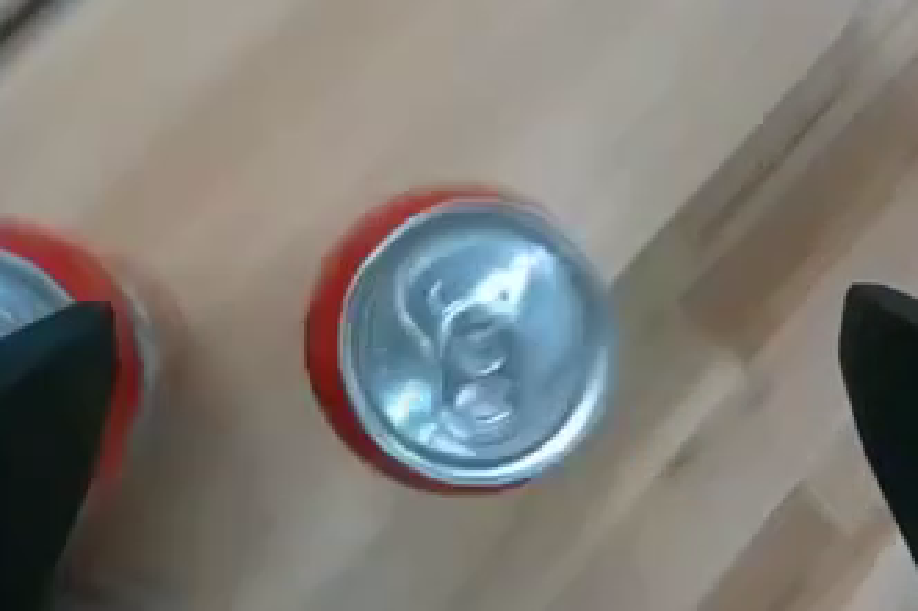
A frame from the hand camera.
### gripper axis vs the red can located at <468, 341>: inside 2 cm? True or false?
false

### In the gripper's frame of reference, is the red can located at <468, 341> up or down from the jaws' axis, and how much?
down: 30 mm

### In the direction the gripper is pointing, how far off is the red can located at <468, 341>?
roughly 52 mm

